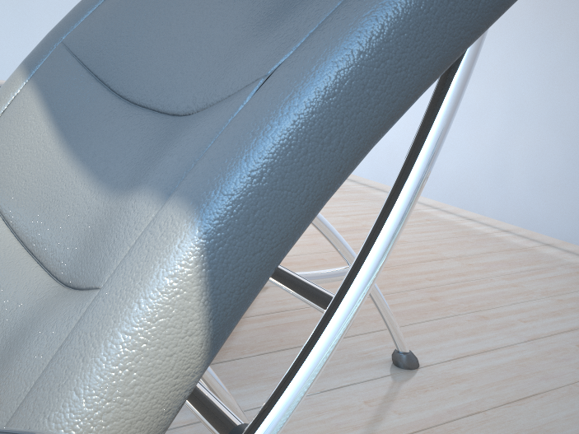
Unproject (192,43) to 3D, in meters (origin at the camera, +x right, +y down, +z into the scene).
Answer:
(-0.10, -0.19, 0.78)

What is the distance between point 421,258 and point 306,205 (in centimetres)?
259

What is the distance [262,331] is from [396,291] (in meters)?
0.65

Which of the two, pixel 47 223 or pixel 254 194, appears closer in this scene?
pixel 254 194

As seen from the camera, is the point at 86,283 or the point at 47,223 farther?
the point at 47,223

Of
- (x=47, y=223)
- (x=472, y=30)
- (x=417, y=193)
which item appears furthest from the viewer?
(x=47, y=223)

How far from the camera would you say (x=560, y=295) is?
8.84 feet

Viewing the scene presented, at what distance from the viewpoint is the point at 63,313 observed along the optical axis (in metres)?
0.57

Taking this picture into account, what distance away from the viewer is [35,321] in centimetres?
61

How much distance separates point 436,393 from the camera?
1846 millimetres

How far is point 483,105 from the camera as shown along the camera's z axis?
3684 mm

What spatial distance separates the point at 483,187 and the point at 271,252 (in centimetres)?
338

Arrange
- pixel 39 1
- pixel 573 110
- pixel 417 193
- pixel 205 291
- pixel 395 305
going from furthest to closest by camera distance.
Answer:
pixel 39 1, pixel 573 110, pixel 395 305, pixel 417 193, pixel 205 291

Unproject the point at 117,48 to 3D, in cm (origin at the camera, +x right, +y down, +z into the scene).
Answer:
(-21, -21, 90)

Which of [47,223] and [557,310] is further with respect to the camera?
[557,310]

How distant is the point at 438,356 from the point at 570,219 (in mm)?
1550

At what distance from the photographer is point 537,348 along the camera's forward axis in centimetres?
218

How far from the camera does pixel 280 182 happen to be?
49 cm

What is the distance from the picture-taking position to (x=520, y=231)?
354cm

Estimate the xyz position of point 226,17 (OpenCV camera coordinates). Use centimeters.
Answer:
(-7, -21, 77)

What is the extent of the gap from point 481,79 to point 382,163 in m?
0.88

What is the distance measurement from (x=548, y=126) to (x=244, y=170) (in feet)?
10.4

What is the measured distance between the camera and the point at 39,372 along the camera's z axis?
1.72 ft
